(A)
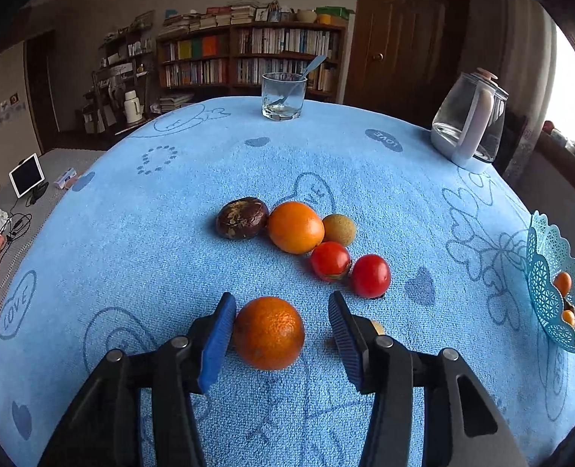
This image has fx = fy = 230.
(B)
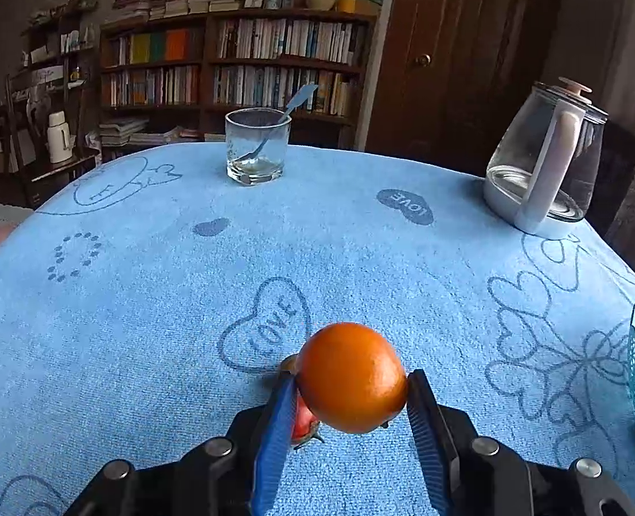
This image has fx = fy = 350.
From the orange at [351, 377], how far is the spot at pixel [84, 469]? Roughly 0.150 m.
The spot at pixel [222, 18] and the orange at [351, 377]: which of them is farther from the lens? The spot at pixel [222, 18].
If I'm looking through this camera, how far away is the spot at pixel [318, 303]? Roughly 0.248 m.
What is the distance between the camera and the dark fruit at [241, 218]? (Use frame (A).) Roughly 0.161 m.
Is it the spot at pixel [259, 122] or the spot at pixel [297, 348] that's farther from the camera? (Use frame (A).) The spot at pixel [259, 122].
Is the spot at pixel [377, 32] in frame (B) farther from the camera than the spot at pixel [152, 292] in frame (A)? Yes.
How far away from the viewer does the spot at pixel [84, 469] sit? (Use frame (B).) Roughly 0.126 m.
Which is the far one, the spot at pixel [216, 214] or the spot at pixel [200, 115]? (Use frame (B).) The spot at pixel [200, 115].
